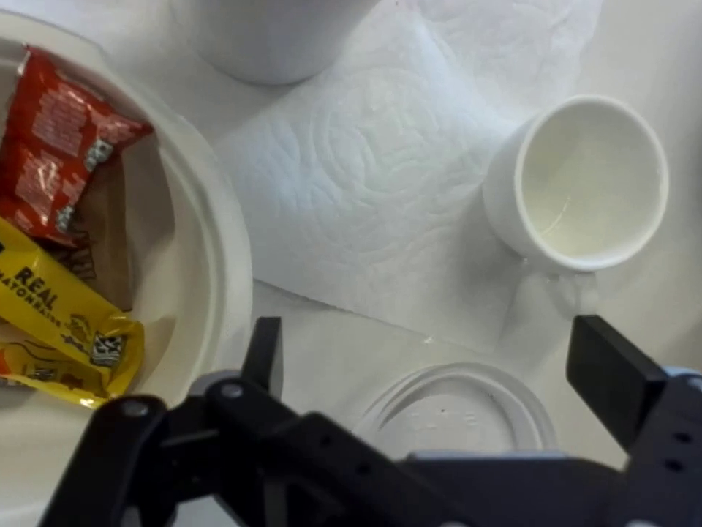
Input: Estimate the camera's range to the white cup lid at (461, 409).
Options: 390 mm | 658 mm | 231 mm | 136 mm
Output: 231 mm
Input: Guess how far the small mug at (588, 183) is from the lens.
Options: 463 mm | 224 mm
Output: 224 mm
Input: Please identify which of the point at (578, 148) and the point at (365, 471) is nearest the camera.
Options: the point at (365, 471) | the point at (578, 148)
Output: the point at (365, 471)
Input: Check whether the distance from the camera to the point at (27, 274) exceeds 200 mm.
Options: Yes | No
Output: No
